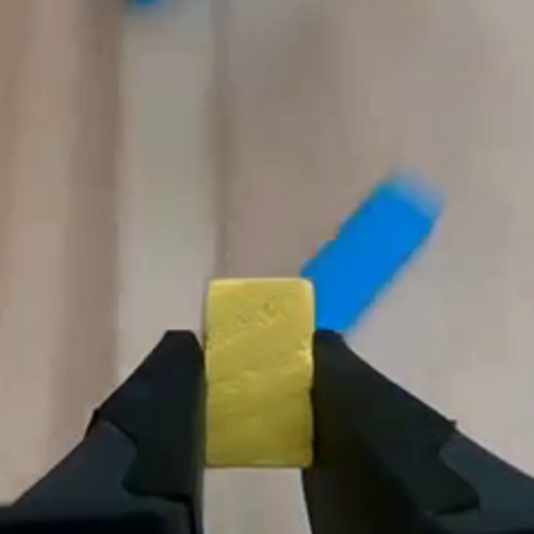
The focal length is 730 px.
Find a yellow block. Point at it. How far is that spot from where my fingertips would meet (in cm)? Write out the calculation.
Where the fingertips would meet: at (265, 360), depth: about 10.9 cm
Yellow block: at (259, 308), depth: about 9.8 cm
Ahead = object depth - fingertip depth = 9.8 - 10.9 = -1.1 cm
Right of the fingertips: about -0.2 cm
Down from the fingertips: about -0.9 cm
Straight-line distance = sqrt(ahead^2 + right^2 + down^2) = sqrt((-1.1)^2 + (-0.2)^2 + (-0.9)^2) = 1.4 cm
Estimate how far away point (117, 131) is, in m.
0.317
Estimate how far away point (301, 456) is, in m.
0.092
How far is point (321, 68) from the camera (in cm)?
31.8
